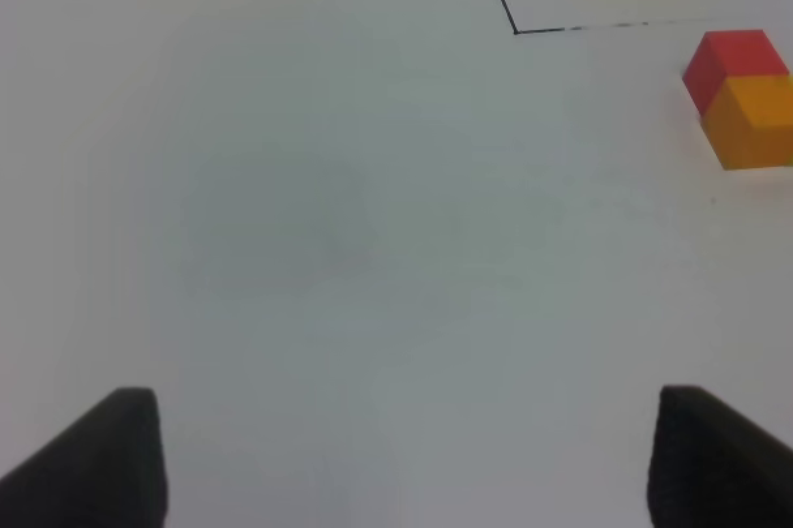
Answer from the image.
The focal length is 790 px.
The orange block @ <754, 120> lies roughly 39.6 cm from the fingertips.
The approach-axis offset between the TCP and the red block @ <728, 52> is 38.2 cm.
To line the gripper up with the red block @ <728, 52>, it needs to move 20.1 cm to the right.
